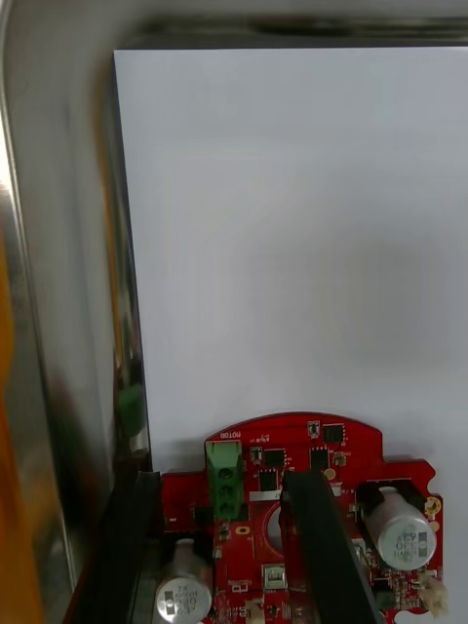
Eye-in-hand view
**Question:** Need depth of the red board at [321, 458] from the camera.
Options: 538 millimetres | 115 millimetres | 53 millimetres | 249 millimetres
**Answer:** 115 millimetres

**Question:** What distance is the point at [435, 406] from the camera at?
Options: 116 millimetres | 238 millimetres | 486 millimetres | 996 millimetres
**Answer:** 116 millimetres

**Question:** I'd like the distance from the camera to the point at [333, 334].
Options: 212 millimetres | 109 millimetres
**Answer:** 109 millimetres

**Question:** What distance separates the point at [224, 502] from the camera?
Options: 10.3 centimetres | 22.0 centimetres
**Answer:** 10.3 centimetres

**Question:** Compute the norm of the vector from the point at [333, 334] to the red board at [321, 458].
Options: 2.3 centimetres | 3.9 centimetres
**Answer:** 3.9 centimetres

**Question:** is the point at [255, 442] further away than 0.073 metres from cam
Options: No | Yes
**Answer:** Yes

